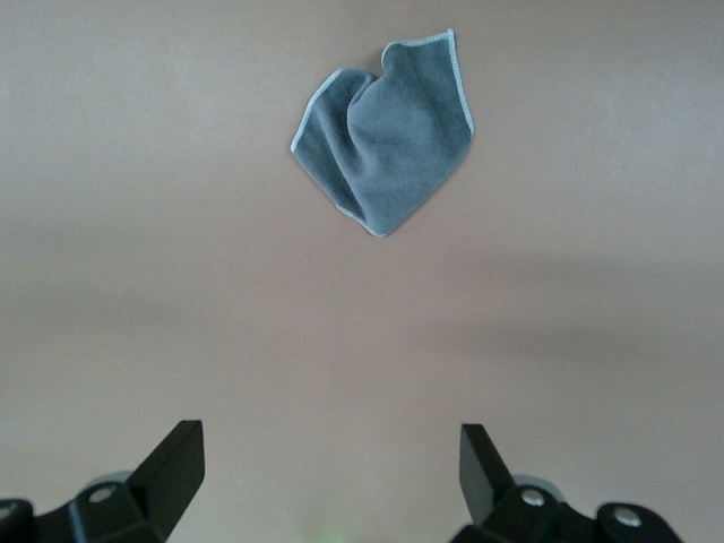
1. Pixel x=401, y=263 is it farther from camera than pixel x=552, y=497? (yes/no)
Yes.
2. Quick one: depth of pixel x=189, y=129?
51.5 cm.
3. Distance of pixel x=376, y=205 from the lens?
51.9 cm.
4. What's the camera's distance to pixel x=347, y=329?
56.6 cm.
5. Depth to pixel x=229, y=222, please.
54.1 cm.
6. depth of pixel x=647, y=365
55.6 cm.
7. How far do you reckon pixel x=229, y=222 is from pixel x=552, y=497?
49.8 cm.
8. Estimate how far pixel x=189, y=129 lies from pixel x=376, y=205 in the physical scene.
23.8 cm.
